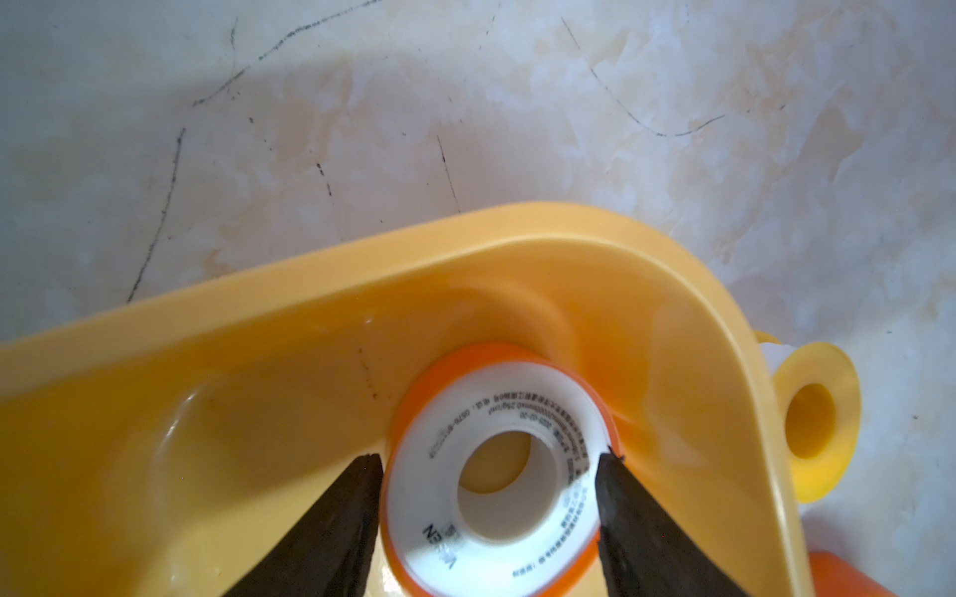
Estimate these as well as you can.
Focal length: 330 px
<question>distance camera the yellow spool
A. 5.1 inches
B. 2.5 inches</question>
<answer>A</answer>
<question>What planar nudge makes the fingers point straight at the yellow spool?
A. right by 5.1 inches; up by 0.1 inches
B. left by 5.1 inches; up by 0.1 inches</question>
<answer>A</answer>
